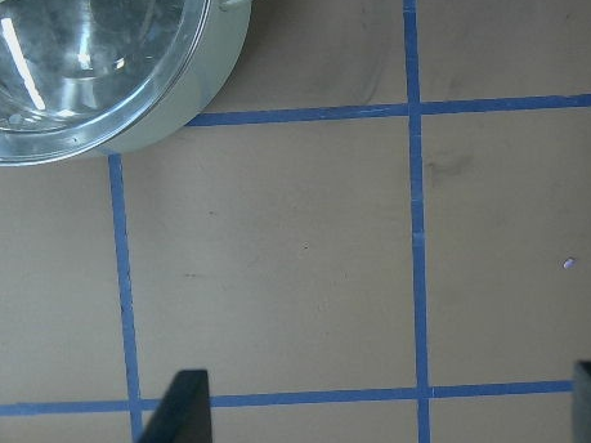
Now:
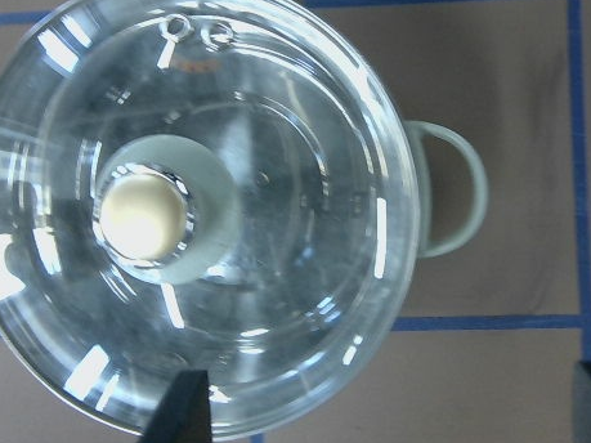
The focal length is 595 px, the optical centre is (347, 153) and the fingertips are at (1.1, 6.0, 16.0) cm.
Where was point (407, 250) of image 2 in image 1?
out of view
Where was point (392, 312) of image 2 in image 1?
[187, 43]
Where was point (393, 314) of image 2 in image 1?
[196, 51]
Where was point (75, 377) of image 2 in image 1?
out of view
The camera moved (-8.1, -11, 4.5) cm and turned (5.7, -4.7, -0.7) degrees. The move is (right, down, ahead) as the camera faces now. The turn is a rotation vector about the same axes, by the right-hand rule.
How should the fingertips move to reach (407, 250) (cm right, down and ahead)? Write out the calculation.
Match in image 1: out of view, so can't triangulate
Depth by eye ≈ 30.6 cm
Right of the camera = (x - centre x) × depth / focal length = (407 - 347) × 30.6 / 595 = 3.1 cm
Down from the camera = (y - centre y) × depth / focal length = (250 - 153) × 30.6 / 595 = 5.0 cm
From the fingertips = (right, down, depth) - fingertips = (3.1, 5.0, 30.6) - (1.1, 6.0, 16.0) = (2.0, -1.0, 14.6) cm
Would the fingertips close on that exact spot? no
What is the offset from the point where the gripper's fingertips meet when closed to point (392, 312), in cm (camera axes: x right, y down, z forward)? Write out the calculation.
Match in image 1: (187, 43)
Lens distortion: small
Corrected for the turn = (187, 43) rotated by (-5.7, 4.7, 0.7) degrees = (241, 103)
Parallax in y = 103 - 312 = -209 px
Pixels from centre = 103 - 153 = -50 px
Depth = (focal length × move down - pixels from centre × move ahead) / parallax = (595 × (-11) - (-50) × 4.5) / (-209) = (-6545 - (-225)) / (-209) = -6320 / (-209) = 30.2 cm
Right of the camera = (x - centre x) × depth / focal length = (392 - 347) × 30.2 / 595 = 2.3 cm
Down from the camera = (y - centre y) × depth / focal length = (312 - 153) × 30.2 / 595 = 8.1 cm
From the fingertips = (right, down, depth) - fingertips = (2.3, 8.1, 30.2) - (1.1, 6.0, 16.0) = (1.2, 2.1, 14.2) cm
Would the fingertips close on that exact spot? no
